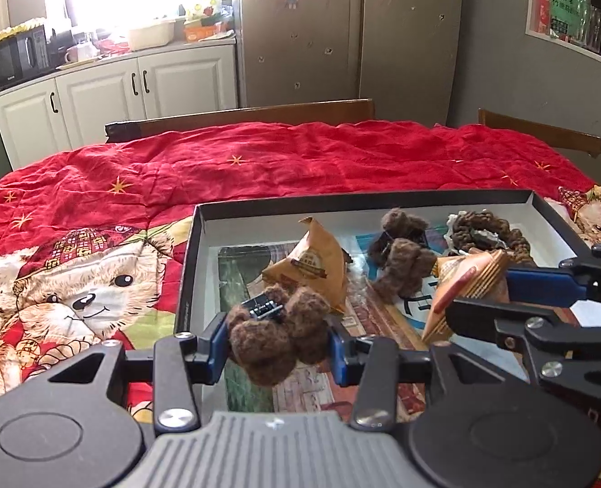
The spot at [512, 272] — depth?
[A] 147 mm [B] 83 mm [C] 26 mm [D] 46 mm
A
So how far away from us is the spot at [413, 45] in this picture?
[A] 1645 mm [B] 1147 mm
B
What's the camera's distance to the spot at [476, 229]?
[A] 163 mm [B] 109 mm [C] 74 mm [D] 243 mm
D
